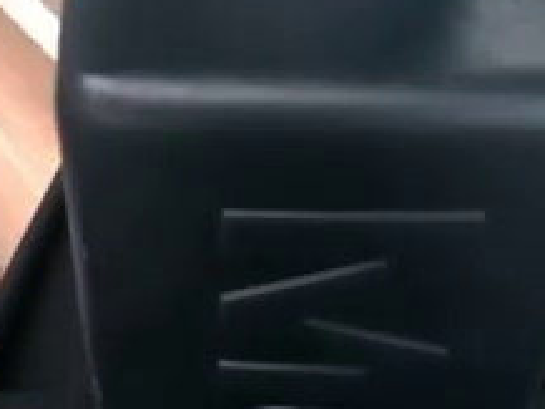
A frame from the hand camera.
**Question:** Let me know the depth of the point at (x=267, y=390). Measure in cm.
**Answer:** I'd say 6.4 centimeters.

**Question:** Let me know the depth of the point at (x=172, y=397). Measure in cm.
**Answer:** I'd say 6.4 centimeters.

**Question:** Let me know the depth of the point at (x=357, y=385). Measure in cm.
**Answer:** I'd say 6.4 centimeters.

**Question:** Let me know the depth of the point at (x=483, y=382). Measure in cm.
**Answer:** I'd say 6.5 centimeters.

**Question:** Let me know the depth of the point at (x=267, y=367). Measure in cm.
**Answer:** I'd say 6.2 centimeters.

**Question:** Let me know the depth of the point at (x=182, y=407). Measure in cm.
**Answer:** I'd say 6.5 centimeters.

